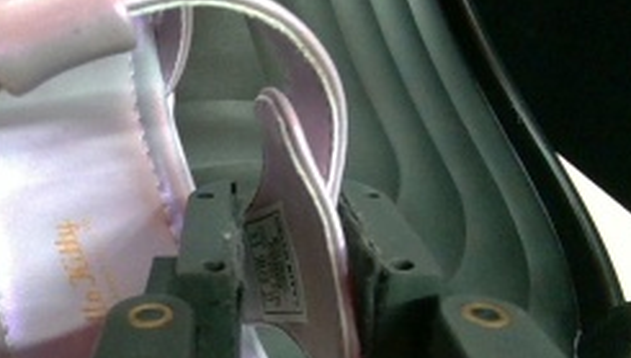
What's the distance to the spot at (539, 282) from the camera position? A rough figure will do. About 8 inches.
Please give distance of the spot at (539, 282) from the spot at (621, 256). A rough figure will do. About 11 inches apart.
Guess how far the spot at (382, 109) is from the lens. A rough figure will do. 7 inches, roughly.
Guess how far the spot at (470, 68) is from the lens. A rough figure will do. Close to 8 inches.
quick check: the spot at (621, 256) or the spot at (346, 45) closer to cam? The closer one is the spot at (346, 45).
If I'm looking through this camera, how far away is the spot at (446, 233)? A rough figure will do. 7 inches from the camera.
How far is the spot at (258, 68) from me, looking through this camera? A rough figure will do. Its depth is about 7 inches.
